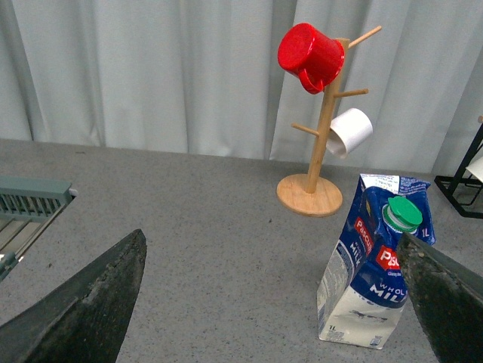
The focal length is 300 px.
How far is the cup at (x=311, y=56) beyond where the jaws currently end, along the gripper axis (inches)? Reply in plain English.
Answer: Projected onto the approach axis, the distance from the fingertips to the cup at (x=311, y=56) comes to 14 inches.
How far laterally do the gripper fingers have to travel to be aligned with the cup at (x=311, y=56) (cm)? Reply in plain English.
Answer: The horizontal offset in the image from the tool tip to the cup at (x=311, y=56) is 8 centimetres right.
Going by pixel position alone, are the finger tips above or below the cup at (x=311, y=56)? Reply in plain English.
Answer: In the image, the finger tips are below the cup at (x=311, y=56).
